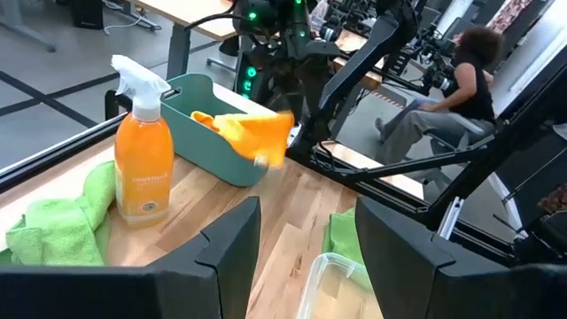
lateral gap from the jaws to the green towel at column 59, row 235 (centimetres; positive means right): -31.2
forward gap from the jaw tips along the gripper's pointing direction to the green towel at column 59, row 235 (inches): 8.8
